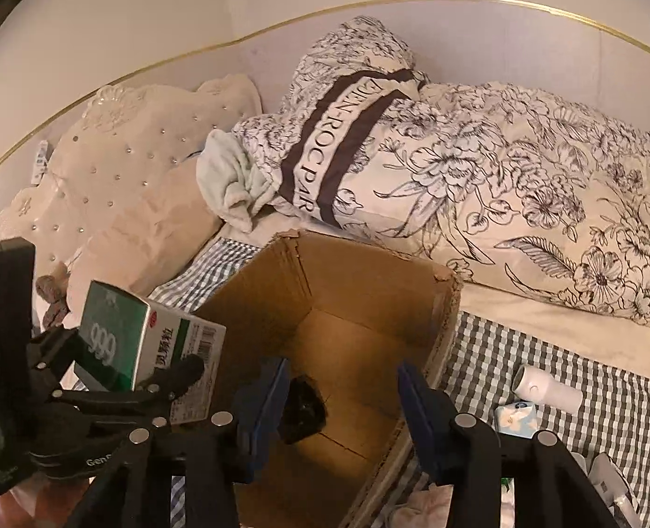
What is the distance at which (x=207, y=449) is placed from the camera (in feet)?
0.213

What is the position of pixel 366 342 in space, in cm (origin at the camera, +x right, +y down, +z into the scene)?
(5.5, 10.6, 37.8)

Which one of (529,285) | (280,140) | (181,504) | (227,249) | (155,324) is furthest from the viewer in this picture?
(227,249)

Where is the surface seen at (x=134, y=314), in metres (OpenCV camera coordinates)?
(-0.107, 0.025, 0.135)

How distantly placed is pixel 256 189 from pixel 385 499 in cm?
63.6

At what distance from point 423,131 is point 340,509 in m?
0.533

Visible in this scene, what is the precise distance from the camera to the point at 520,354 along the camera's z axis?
0.311 m

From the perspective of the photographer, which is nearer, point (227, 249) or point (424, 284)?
point (424, 284)

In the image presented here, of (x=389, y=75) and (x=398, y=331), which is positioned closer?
(x=398, y=331)

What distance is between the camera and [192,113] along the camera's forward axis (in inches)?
46.54

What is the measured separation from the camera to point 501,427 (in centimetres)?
24.0

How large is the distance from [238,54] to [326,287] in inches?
65.23

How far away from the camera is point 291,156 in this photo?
19.75 inches

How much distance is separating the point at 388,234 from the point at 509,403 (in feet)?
0.991

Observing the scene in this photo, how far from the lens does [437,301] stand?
282 mm

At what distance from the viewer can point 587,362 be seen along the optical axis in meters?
0.258

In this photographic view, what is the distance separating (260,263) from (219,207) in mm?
376

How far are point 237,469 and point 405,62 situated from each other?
0.885 metres

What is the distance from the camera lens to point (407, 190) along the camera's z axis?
40.7 centimetres

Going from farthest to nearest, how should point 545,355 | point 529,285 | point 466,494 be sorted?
point 529,285, point 545,355, point 466,494

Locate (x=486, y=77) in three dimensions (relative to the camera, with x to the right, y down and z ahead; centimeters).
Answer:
(55.1, -68.4, 75.3)

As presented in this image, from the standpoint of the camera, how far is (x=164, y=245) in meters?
0.566

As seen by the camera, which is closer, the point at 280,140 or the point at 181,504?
the point at 181,504
